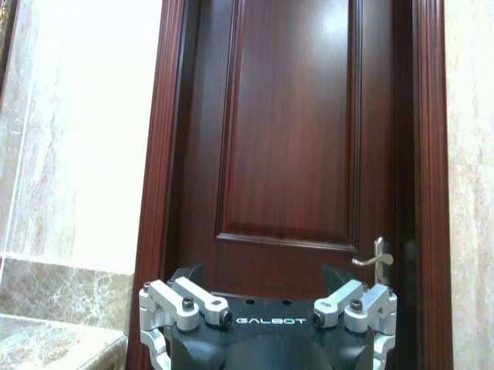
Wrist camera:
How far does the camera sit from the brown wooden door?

81.3 cm

